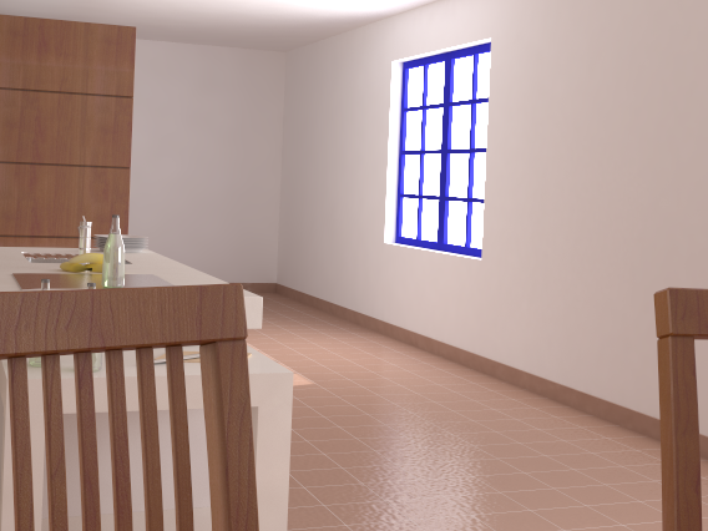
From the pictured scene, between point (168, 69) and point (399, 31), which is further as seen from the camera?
point (168, 69)

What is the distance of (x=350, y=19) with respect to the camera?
8.88 metres

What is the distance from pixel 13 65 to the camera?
6039 mm

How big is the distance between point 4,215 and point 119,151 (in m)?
0.71

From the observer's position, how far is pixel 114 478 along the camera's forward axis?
1032 mm

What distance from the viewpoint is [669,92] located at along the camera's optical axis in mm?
5225

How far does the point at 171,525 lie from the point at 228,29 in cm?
703

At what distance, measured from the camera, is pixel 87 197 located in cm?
624

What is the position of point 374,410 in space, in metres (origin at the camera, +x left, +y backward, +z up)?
(-0.11, -5.76, -0.75)

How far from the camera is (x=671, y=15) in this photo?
521 cm

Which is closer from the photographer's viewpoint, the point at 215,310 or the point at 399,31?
the point at 215,310

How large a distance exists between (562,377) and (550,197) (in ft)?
3.34

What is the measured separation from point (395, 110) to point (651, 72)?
3.49m

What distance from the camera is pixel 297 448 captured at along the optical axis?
4903 mm

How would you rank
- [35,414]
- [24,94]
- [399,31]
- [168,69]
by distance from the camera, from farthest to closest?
1. [168,69]
2. [399,31]
3. [24,94]
4. [35,414]

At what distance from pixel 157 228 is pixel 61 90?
197 inches

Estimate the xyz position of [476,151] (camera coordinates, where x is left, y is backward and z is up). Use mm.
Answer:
(-829, -7406, 770)

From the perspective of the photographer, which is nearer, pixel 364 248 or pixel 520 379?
pixel 520 379

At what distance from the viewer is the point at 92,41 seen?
20.2 ft

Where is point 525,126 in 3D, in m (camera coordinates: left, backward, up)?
(-1.03, -6.57, 0.83)

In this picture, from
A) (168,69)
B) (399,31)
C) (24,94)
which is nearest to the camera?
(24,94)

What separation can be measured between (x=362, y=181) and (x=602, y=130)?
3.65 metres

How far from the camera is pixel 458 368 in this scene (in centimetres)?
719
